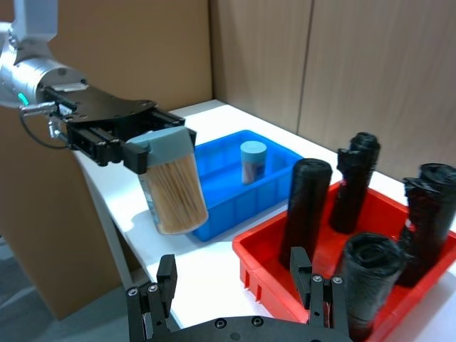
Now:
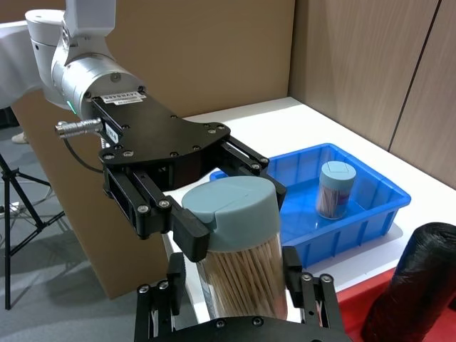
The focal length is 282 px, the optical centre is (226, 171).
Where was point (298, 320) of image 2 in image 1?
[233, 262]
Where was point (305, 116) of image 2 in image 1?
[229, 114]
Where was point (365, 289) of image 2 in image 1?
[275, 221]
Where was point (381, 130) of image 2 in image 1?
[289, 118]
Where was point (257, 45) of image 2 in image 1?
[180, 55]
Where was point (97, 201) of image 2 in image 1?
[35, 215]
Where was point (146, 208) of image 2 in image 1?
[103, 143]
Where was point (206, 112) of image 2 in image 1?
hidden
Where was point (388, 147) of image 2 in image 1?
[296, 131]
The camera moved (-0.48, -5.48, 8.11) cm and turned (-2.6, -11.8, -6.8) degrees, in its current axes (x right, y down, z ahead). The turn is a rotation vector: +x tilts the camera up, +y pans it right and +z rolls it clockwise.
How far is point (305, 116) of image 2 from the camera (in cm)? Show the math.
Same point in image 1: (229, 114)
Lens distortion: small
Corrected for the turn = (229, 114) rotated by (2.6, 11.8, 6.8) degrees = (296, 103)
Disparity in y = 103 − 116 = -13 px
Pixels from centre = 103 − 171 = -68 px
Depth = (focal length × move down − pixels from centre × move ahead) / disparity = (282 × (-5.48) − (-68) × 8.11) / (-13) = (-1545.36 − (-551.48)) / (-13) = -993.88 / (-13) = 76.5 cm
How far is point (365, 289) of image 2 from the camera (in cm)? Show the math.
Same point in image 1: (275, 221)
Lens distortion: small
Corrected for the turn = (275, 221) rotated by (2.6, 11.8, 6.8) degrees = (331, 220)
Disparity in y = 220 − 289 = -69 px
Pixels from centre = 220 − 171 = 49 px
Depth = (focal length × move down − pixels from centre × move ahead) / disparity = (282 × (-5.48) − 49 × 8.11) / (-69) = (-1545.36 − 397.39) / (-69) = -1942.75 / (-69) = 28.2 cm
